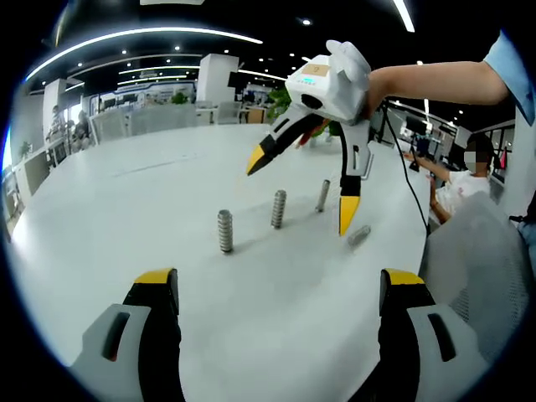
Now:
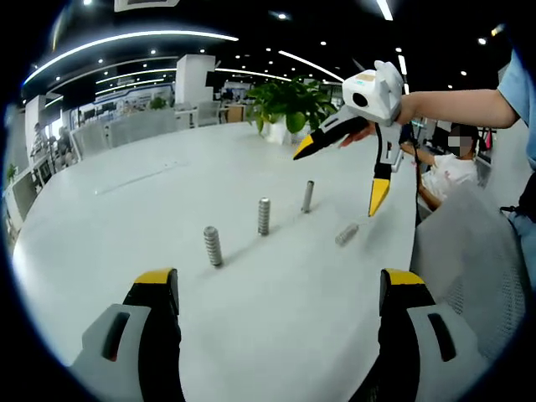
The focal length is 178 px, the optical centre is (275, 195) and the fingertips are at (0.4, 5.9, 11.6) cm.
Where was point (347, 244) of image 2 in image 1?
[358, 245]
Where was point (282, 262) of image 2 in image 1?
[292, 255]
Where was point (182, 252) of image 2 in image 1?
[191, 239]
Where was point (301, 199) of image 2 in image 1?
[316, 198]
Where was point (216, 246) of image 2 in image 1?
[229, 231]
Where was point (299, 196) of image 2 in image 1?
[314, 194]
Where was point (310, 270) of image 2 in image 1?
[319, 266]
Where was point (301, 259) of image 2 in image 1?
[311, 254]
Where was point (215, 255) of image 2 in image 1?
[227, 241]
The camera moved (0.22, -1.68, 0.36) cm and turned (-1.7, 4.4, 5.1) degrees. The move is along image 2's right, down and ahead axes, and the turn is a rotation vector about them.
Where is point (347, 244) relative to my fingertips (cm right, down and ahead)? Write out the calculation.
Same point in image 1: (358, 245)
Lens distortion: significant, but it mostly cancels in the depth
With the camera's turn undone = (358, 245) rotated by (1.7, -4.4, -5.1) degrees = (345, 231)
Shift in y = 231 - 244 = -13 px
Pixels from centre = 231 - 195 = 36 px
Depth = (focal length · move down - pixels from centre · move ahead) / shift = (178 · (-1.68) - 36 · 0.36) / (-13) = (-299.04 - 12.96) / (-13) = -312 / (-13) = 24.0 cm
Right of the camera ≈ 10.6 cm
Down from the camera ≈ 7.2 cm
Offset = (right, down, depth) - fingertips = (10.6, 7.2, 24.0) - (0.4, 5.9, 11.6) = (10.2, 1.3, 12.4) cm
Would closing now pinch that exact spot? no
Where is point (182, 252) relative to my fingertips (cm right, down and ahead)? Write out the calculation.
Same point in image 1: (191, 239)
Lens distortion: too large to triangulate
Depth by eye ≈ 20.3 cm
Right of the camera ≈ -12.3 cm
Down from the camera ≈ 7.6 cm
Offset = (right, down, depth) - fingertips = (-12.3, 7.6, 20.3) - (0.4, 5.9, 11.6) = (-12.7, 1.7, 8.7) cm
Would closing now pinch that exact spot? no
